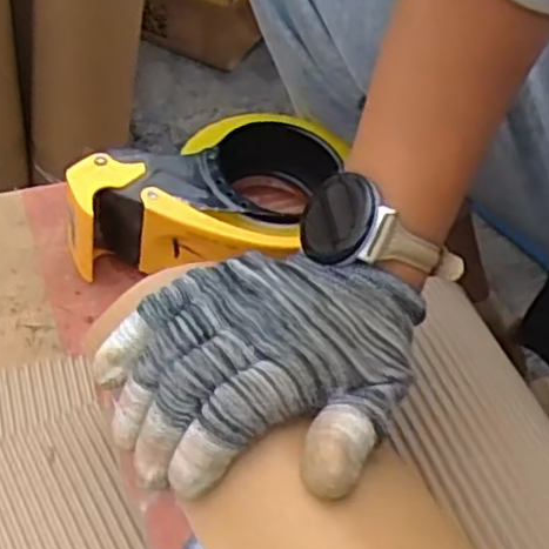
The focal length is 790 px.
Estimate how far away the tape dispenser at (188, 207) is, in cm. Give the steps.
Edge pixels: (67, 205), (344, 161)
Actual span ≈ 16.4 cm
Apparent span = √((344 − 67)² + (205 − 161)²) = 280 px
Distance from the camera = focal length × actual span / apparent span = 790 × 16.4 / 280 = 46.3 cm
